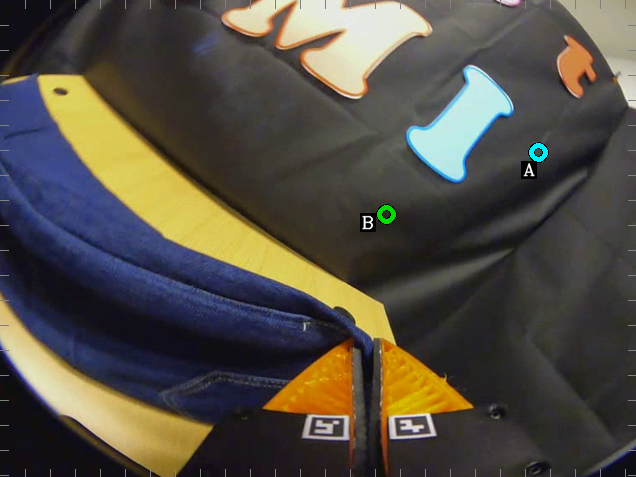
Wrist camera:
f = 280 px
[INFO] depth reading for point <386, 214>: 512 mm
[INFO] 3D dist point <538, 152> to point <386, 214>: 415 mm
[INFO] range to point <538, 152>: 439 mm
